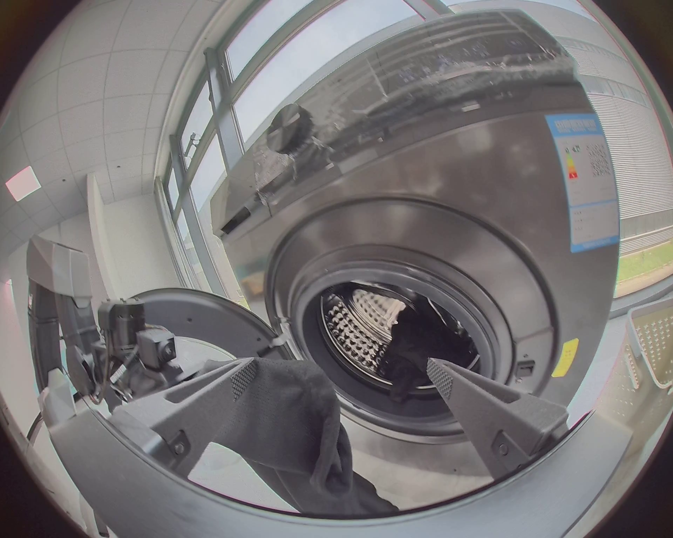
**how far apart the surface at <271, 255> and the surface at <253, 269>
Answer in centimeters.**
7.1 cm

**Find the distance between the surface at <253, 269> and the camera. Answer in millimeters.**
318 mm

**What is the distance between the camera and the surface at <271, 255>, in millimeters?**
274 mm

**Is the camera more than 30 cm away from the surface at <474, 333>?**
No

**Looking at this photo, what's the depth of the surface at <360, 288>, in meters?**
0.585 m

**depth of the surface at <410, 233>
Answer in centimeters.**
16.2 cm

